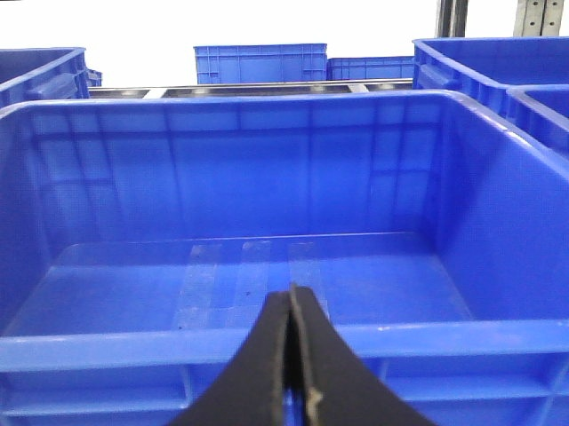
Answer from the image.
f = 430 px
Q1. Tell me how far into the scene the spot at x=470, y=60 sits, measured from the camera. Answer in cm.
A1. About 66.0 centimetres from the camera.

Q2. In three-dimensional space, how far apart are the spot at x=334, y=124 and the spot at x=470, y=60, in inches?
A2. approx 14.5 inches

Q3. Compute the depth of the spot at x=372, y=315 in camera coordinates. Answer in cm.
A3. I'd say 36.4 centimetres.

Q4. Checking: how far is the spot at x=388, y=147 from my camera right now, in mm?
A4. Looks like 421 millimetres.

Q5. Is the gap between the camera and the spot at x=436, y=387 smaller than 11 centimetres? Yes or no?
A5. No.

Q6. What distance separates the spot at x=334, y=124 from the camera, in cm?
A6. Roughly 41.0 centimetres from the viewpoint.

